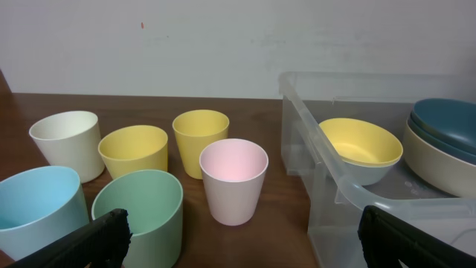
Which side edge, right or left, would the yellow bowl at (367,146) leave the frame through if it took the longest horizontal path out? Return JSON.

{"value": "left"}

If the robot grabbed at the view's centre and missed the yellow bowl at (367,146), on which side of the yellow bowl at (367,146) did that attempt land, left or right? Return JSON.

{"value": "left"}

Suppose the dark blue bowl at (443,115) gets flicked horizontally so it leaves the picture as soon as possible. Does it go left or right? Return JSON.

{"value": "right"}

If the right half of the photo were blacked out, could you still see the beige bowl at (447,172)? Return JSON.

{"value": "no"}

